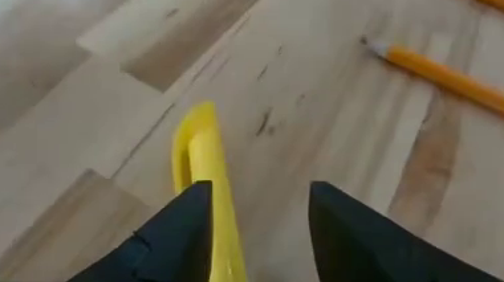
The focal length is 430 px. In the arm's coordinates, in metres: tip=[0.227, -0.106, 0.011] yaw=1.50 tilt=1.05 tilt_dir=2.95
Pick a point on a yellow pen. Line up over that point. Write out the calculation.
Yellow pen: at (224, 249)
Spot straight below the gripper: (246, 242)
Offset right in the image ≈ -0.008 m
Offset up in the image ≈ -0.005 m
Image right, in the arm's axes = (cos(yaw), sin(yaw)) = (cos(1.50), sin(1.50)) = (0.071, 0.997)
Image up, in the arm's axes = (-sin(yaw), cos(yaw)) = (-0.997, 0.071)
Move = offset right · image right + offset up · image up = -0.008 · (0.071, 0.997) + (-0.005) · (-0.997, 0.071) = (0.004, -0.008) m
Goal = tip + move = (0.227, -0.106) + (0.004, -0.008) = (0.231, -0.114) m
Distance to move = √(0.004² + (-0.008)²) = 0.009 m
Lined up already (within 0.02 m)? 0.009 < 0.02, so yes
